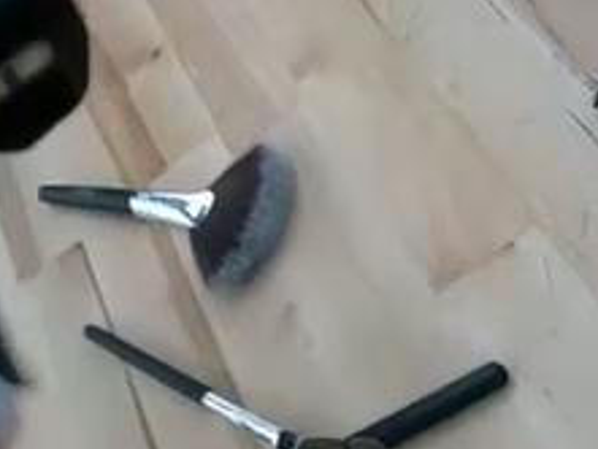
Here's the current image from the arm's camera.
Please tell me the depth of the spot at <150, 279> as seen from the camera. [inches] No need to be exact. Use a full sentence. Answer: The distance between the lens and the spot at <150, 279> is 16 inches.
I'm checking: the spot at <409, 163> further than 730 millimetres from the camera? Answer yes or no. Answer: no
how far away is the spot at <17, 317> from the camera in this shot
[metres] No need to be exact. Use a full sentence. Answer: In camera coordinates, the spot at <17, 317> has a depth of 0.43 metres.
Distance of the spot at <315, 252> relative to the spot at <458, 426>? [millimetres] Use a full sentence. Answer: The actual distance between the spot at <458, 426> and the spot at <315, 252> is close to 99 millimetres.
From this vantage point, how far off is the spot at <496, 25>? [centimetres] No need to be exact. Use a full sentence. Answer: From the lens, the spot at <496, 25> is about 37 centimetres away.
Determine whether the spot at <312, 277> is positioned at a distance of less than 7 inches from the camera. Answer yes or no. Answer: no
